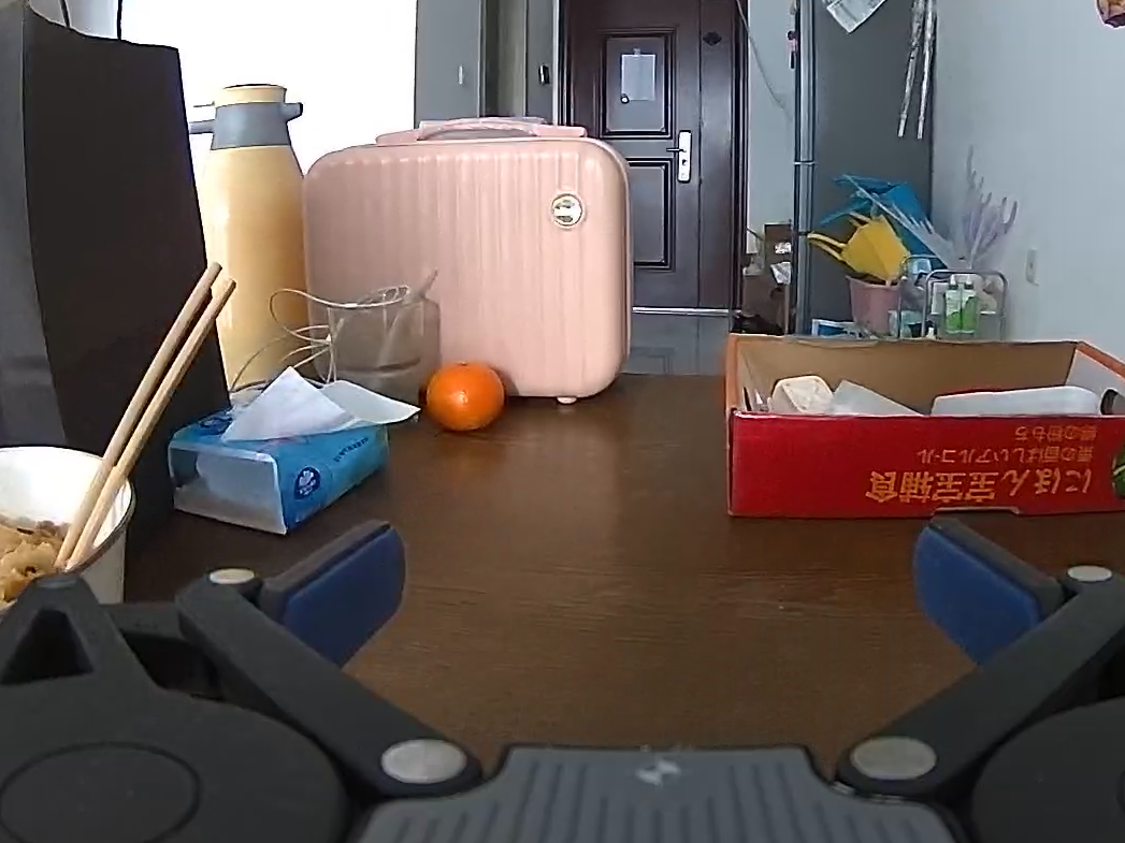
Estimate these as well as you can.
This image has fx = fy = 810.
Question: Would a 100 mm slot accommodate the orange widthwise?
Answer: Yes

Question: So how far away from us is the pink suitcase in this picture? Report lengths in mm. Leave out the unit.
Answer: 687

